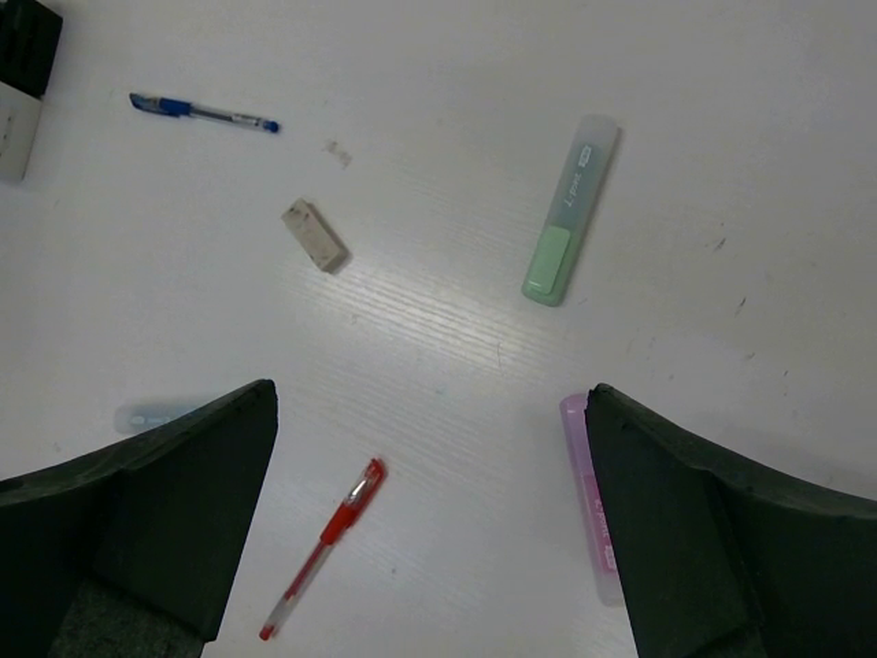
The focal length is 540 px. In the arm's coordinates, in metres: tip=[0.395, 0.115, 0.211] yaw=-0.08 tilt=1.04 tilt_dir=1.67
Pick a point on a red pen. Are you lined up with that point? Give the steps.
Red pen: pixel (325, 547)
Going straight down, the gripper lands at: (536, 398)
Offset right in the image ≈ -0.143 m
Offset up in the image ≈ -0.099 m
Image right, in the arm's axes = (cos(yaw), sin(yaw)) = (cos(-0.08), sin(-0.08)) = (0.997, -0.080)
Image up, in the arm's axes = (-sin(yaw), cos(yaw)) = (0.080, 0.997)
Move = offset right * image right + offset up * image up = -0.143 * (0.997, -0.080) + (-0.099) * (0.080, 0.997) = (-0.150, -0.087) m
Goal = tip + move = (0.395, 0.115) + (-0.150, -0.087) = (0.245, 0.028) m
Length of the move = sqrt((-0.150)^2 + (-0.087)^2) = 0.173 m
Lined up (within 0.02 m)? 0.173 >= 0.02, so no
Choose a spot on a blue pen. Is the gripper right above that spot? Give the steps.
Blue pen: pixel (203, 113)
Going straight down, the gripper lands at: (536, 398)
Offset right in the image ≈ -0.257 m
Offset up in the image ≈ 0.225 m
Image right, in the arm's axes = (cos(yaw), sin(yaw)) = (cos(-0.08), sin(-0.08)) = (0.997, -0.080)
Image up, in the arm's axes = (-sin(yaw), cos(yaw)) = (0.080, 0.997)
Move = offset right * image right + offset up * image up = -0.257 * (0.997, -0.080) + 0.225 * (0.080, 0.997) = (-0.238, 0.245) m
Goal = tip + move = (0.395, 0.115) + (-0.238, 0.245) = (0.157, 0.360) m
Length of the move = sqrt((-0.238)^2 + 0.245^2) = 0.342 m
Lined up (within 0.02 m)? 0.342 >= 0.02, so no
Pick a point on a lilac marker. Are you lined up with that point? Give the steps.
Lilac marker: pixel (589, 510)
Going straight down, the gripper lands at: (536, 398)
Offset right in the image ≈ 0.031 m
Offset up in the image ≈ -0.063 m
Image right, in the arm's axes = (cos(yaw), sin(yaw)) = (cos(-0.08), sin(-0.08)) = (0.997, -0.080)
Image up, in the arm's axes = (-sin(yaw), cos(yaw)) = (0.080, 0.997)
Move = offset right * image right + offset up * image up = 0.031 * (0.997, -0.080) + (-0.063) * (0.080, 0.997) = (0.026, -0.065) m
Goal = tip + move = (0.395, 0.115) + (0.026, -0.065) = (0.421, 0.050) m
Length of the move = sqrt(0.026^2 + (-0.065)^2) = 0.070 m
Lined up (within 0.02 m)? 0.070 >= 0.02, so no
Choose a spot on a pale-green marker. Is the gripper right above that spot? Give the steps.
Pale-green marker: pixel (570, 209)
Going straight down, the gripper lands at: (536, 398)
Offset right in the image ≈ 0.026 m
Offset up in the image ≈ 0.112 m
Image right, in the arm's axes = (cos(yaw), sin(yaw)) = (cos(-0.08), sin(-0.08)) = (0.997, -0.080)
Image up, in the arm's axes = (-sin(yaw), cos(yaw)) = (0.080, 0.997)
Move = offset right * image right + offset up * image up = 0.026 * (0.997, -0.080) + 0.112 * (0.080, 0.997) = (0.035, 0.110) m
Goal = tip + move = (0.395, 0.115) + (0.035, 0.110) = (0.430, 0.225) m
Length of the move = sqrt(0.035^2 + 0.110^2) = 0.115 m
Lined up (within 0.02 m)? 0.115 >= 0.02, so no
